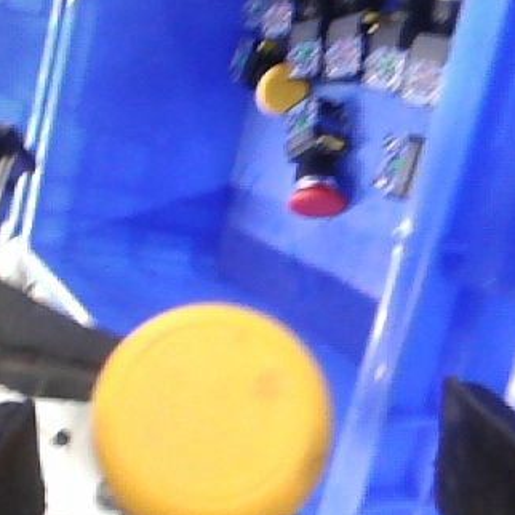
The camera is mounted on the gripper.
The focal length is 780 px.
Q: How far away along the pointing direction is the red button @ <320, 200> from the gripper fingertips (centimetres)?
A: The red button @ <320, 200>: 39 cm.
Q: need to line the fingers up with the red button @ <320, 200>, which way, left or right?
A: right
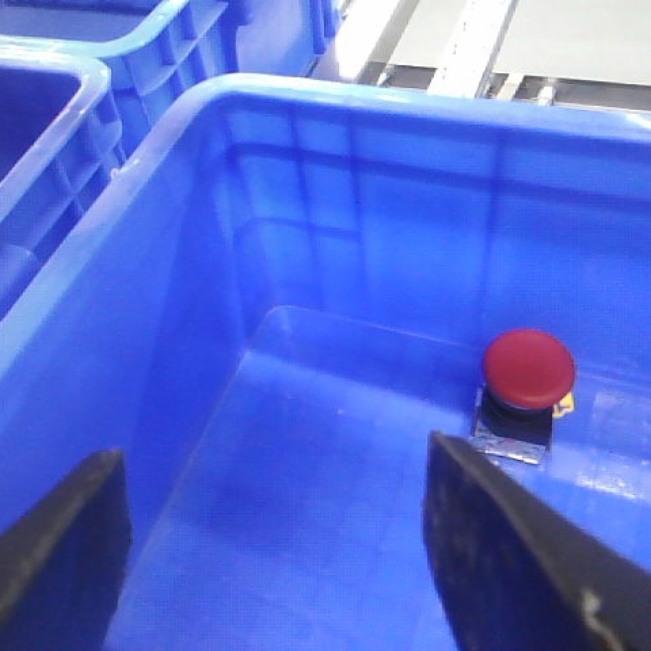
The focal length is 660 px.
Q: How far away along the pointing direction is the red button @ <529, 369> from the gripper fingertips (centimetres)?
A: The red button @ <529, 369>: 15 cm.
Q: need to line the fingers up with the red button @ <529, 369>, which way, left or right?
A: right
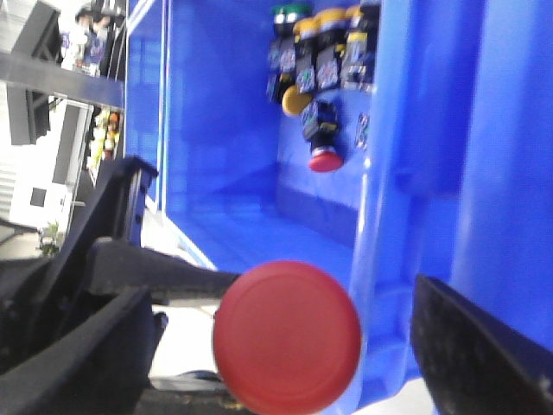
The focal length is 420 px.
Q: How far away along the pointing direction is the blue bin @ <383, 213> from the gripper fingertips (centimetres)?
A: The blue bin @ <383, 213>: 6 cm.
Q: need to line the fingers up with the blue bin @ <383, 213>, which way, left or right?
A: right
